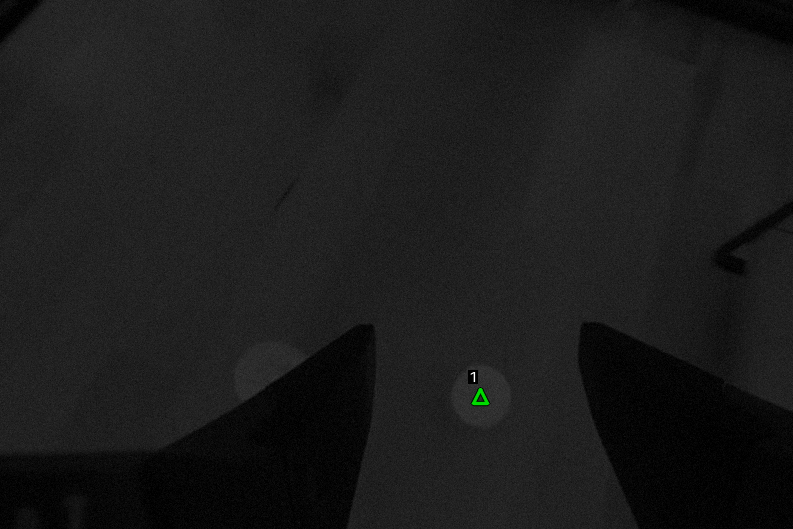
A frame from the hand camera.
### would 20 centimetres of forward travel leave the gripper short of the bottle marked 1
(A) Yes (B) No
B

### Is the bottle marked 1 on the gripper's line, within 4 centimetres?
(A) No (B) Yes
A

